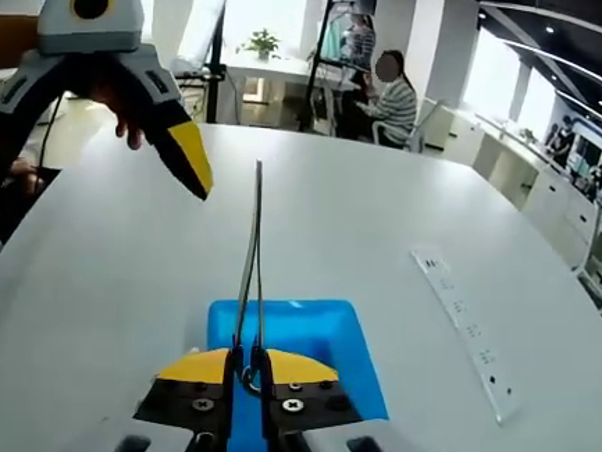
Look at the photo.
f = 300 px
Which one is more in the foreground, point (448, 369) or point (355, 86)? point (448, 369)
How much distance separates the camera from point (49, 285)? 8.6 inches
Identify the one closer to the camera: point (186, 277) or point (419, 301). point (186, 277)
